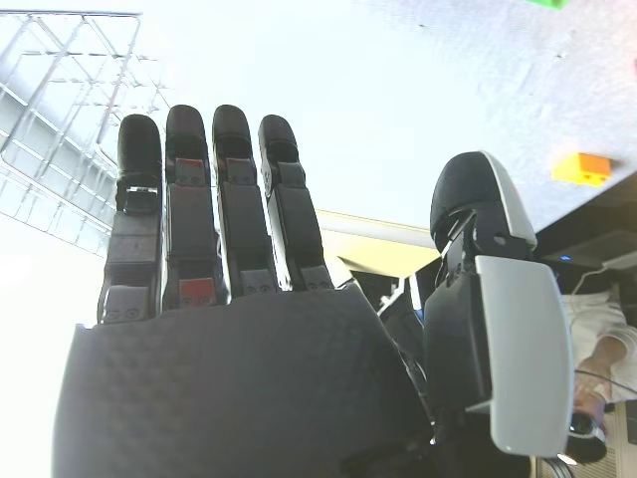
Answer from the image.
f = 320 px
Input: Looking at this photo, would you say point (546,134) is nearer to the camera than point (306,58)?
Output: no
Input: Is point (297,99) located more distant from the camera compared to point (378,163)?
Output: no
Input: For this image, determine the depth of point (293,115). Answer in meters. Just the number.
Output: 0.278
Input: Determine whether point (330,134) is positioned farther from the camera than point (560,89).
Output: yes
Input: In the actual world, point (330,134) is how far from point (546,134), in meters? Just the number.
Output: 0.184
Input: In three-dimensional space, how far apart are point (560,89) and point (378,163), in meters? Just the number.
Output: 0.162
